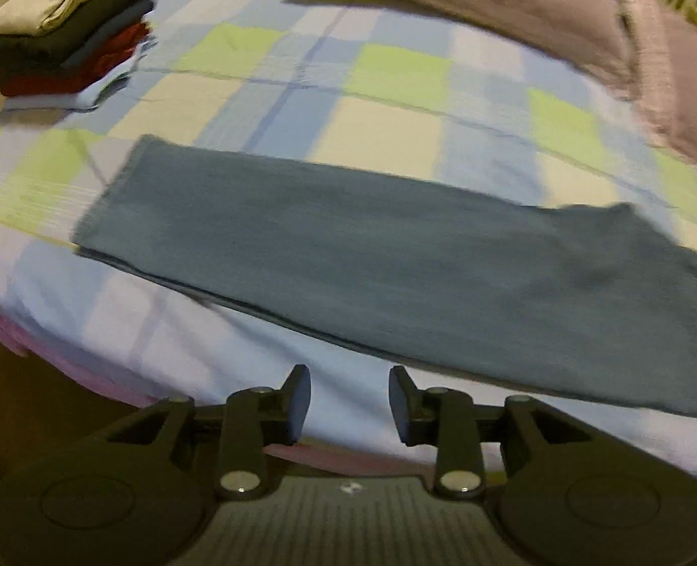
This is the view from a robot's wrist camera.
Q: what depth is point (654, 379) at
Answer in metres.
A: Roughly 0.310 metres from the viewpoint.
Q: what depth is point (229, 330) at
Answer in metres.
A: Roughly 0.311 metres from the viewpoint.
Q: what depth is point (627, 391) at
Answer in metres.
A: Roughly 0.304 metres from the viewpoint.
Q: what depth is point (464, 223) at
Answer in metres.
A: Roughly 0.369 metres from the viewpoint.
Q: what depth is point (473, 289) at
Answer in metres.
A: Roughly 0.338 metres from the viewpoint.
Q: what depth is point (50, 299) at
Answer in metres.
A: Roughly 0.300 metres from the viewpoint.
